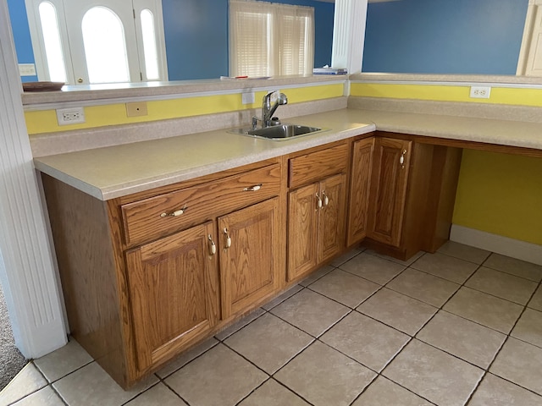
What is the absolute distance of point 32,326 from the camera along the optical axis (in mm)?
1750

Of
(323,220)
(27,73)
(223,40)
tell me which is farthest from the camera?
(223,40)

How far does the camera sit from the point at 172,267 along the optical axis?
5.12ft

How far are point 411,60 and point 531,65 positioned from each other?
1.96 metres

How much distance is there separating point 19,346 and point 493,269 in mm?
2593

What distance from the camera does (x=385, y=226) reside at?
259cm

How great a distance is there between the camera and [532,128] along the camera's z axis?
7.34ft

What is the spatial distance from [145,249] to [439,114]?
2.16 meters

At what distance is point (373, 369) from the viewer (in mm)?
1740

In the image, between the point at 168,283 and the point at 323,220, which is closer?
the point at 168,283

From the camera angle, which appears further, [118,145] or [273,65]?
[273,65]

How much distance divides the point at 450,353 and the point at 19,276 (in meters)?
1.86

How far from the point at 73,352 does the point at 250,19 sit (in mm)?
5200

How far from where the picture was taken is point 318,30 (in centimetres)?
714

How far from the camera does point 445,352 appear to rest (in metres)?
1.84

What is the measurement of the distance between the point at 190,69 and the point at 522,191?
4.04 metres

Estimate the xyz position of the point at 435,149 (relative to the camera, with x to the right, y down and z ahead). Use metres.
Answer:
(1.02, -0.33, 2.54)

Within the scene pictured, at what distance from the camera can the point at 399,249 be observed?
8.61ft

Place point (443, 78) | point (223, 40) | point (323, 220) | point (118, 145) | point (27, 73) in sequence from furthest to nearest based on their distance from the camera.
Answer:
1. point (223, 40)
2. point (27, 73)
3. point (443, 78)
4. point (323, 220)
5. point (118, 145)

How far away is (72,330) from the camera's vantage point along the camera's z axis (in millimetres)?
1903

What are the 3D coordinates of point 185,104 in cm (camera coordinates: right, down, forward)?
(-44, -51, 213)

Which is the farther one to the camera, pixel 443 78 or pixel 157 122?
pixel 443 78

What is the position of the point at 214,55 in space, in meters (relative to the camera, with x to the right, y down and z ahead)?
(-0.75, -1.97, 5.49)
